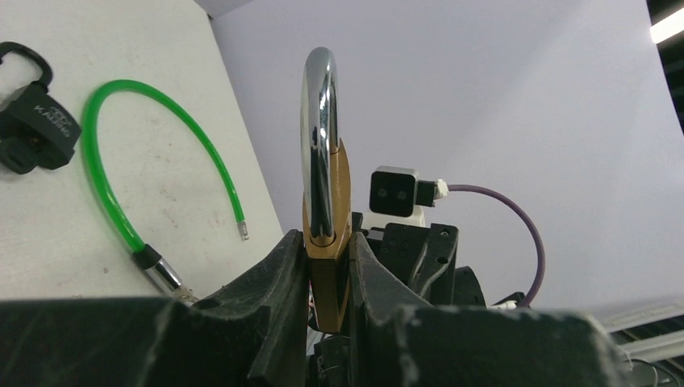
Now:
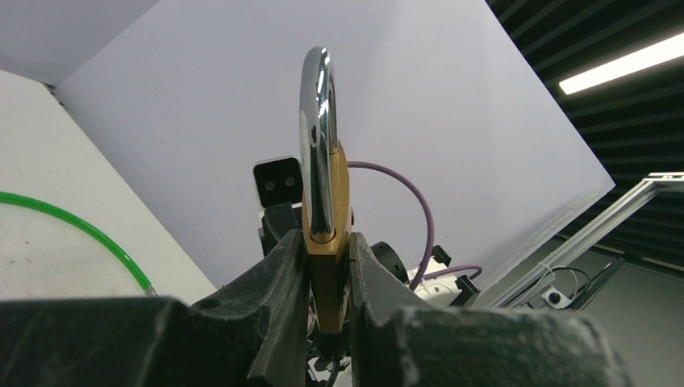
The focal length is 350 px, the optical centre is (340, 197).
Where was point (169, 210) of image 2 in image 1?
[269, 160]
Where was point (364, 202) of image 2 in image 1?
[450, 216]
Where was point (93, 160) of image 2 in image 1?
[226, 92]
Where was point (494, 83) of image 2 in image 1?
[633, 142]
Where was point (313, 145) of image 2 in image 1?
moved
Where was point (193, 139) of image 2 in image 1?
hidden
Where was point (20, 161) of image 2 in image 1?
[179, 74]
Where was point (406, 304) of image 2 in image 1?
on the gripper
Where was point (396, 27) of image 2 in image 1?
[547, 54]
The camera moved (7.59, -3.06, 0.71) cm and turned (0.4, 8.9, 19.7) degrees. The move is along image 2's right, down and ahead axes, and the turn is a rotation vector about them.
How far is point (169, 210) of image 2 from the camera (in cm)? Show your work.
Same point in image 1: (269, 160)
Lens distortion: small
With the camera's turn undone = (269, 160) rotated by (-0.4, -8.9, -19.7) degrees = (203, 198)
Shift in x = 203 - 169 = 34 px
Pixels from centre = 203 - 340 = -137 px
Depth = (focal length × move right - pixels from centre × move ahead) / shift = (350 × 7.59 - (-137) × 0.71) / 34 = (2656.5 - (-97.27)) / 34 = 2753.77 / 34 = 81.0 cm
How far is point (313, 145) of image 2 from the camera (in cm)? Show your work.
Same point in image 1: it moved, so can't triangulate
Depth by eye ≈ 9.8 cm
